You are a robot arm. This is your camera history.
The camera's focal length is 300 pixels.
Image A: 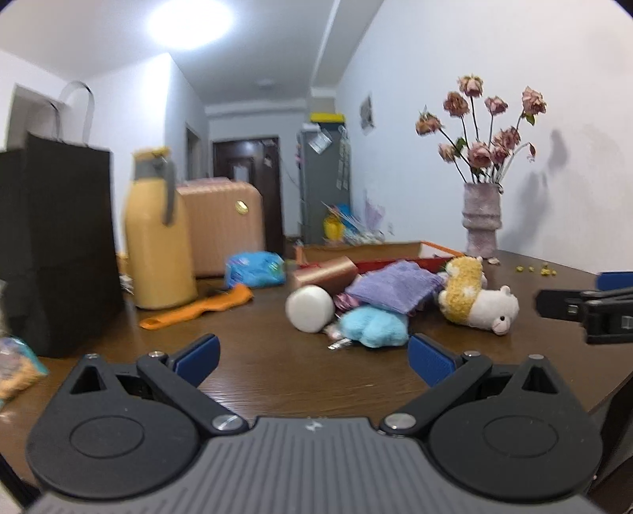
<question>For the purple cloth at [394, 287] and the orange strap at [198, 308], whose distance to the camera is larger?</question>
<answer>the orange strap</answer>
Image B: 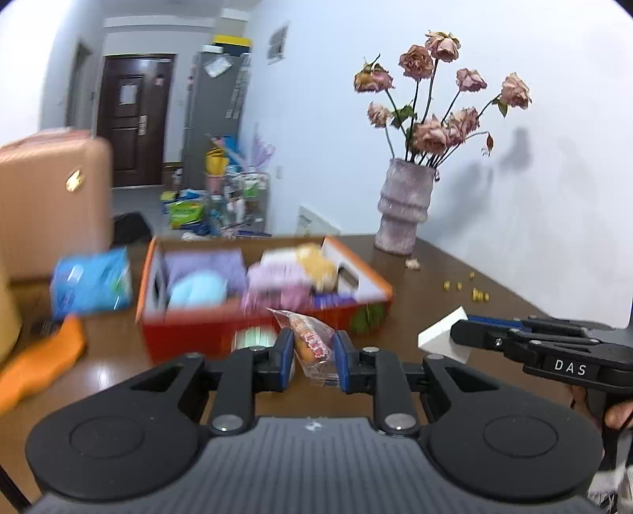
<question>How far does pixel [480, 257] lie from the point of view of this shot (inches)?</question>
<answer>29.4 in</answer>
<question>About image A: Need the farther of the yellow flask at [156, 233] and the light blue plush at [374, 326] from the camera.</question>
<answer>the yellow flask</answer>
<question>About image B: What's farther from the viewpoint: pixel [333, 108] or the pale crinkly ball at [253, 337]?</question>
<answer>pixel [333, 108]</answer>
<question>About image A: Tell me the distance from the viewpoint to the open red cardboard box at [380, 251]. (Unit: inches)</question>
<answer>29.2 in</answer>
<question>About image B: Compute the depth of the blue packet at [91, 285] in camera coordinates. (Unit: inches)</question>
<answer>12.9 in</answer>
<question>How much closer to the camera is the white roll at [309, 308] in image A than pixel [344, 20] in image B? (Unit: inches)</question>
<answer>28.9 in</answer>
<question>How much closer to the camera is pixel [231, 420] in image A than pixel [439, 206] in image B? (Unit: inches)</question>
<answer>31.5 in</answer>
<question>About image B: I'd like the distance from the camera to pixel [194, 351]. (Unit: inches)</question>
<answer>12.0 in</answer>
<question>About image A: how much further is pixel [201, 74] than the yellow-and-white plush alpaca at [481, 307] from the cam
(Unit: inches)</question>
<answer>103.9 in</answer>
